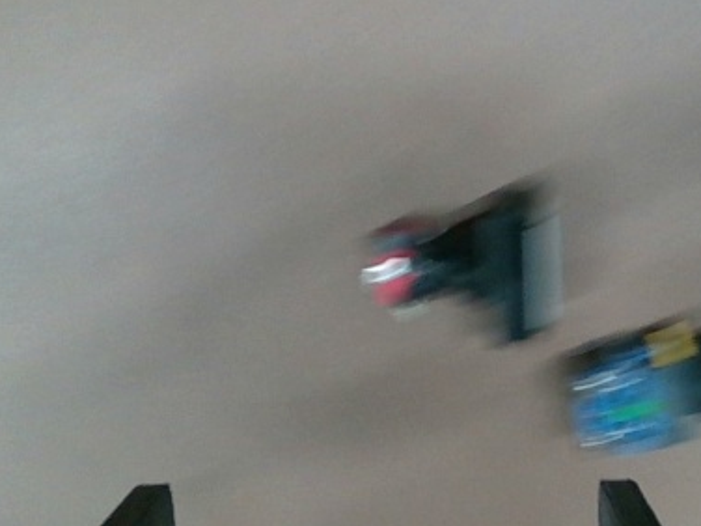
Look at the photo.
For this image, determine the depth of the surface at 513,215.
23.6 cm.
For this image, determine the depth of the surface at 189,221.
28.5 cm.
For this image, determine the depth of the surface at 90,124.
27.9 cm.
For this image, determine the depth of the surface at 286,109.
26.4 cm.
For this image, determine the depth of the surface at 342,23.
25.1 cm.
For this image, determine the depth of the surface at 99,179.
28.6 cm.
